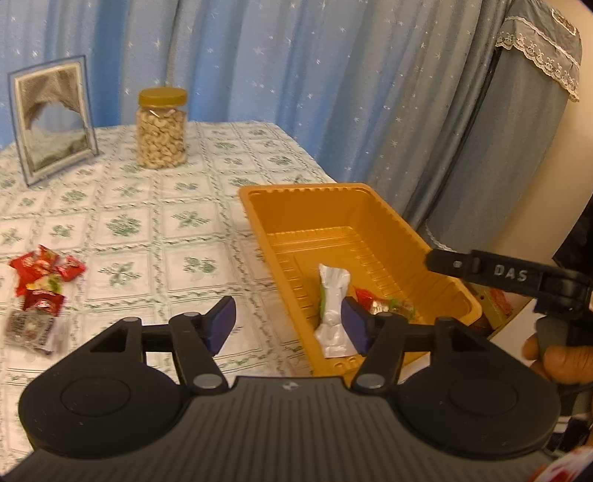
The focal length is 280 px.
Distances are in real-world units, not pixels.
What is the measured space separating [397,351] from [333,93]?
97.4 centimetres

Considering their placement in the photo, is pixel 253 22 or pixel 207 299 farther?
pixel 253 22

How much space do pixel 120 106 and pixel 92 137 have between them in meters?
0.230

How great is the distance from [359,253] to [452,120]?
1.061m

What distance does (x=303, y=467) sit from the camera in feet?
0.121

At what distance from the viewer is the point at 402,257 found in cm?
36.1

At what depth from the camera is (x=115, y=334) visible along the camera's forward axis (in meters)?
0.077

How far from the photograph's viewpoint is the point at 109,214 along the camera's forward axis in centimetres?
33.8

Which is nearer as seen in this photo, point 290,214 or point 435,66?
point 290,214

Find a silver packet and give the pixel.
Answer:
[334,315]

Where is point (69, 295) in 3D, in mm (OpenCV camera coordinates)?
(-254, 63, 232)

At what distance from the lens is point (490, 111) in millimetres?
857

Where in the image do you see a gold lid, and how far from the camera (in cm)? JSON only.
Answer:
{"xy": [162, 97], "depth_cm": 38.7}

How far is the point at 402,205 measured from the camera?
1318 mm

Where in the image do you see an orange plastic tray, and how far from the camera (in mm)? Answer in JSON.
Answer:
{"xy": [390, 222], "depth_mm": 382}

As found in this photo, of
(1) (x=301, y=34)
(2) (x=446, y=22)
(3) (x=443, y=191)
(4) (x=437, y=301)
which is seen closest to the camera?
(4) (x=437, y=301)

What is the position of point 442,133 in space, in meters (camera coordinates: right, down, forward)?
(0.683, -0.495, 1.097)

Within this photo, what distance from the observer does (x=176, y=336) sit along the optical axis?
80 millimetres

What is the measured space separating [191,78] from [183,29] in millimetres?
153

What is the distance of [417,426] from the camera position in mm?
44
